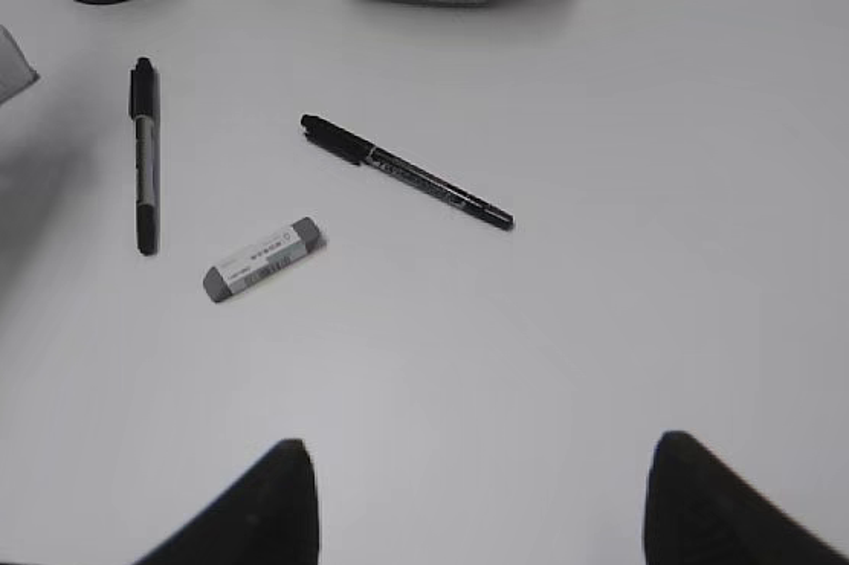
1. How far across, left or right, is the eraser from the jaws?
Around 11 cm left.
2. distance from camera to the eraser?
Approximately 39 cm.
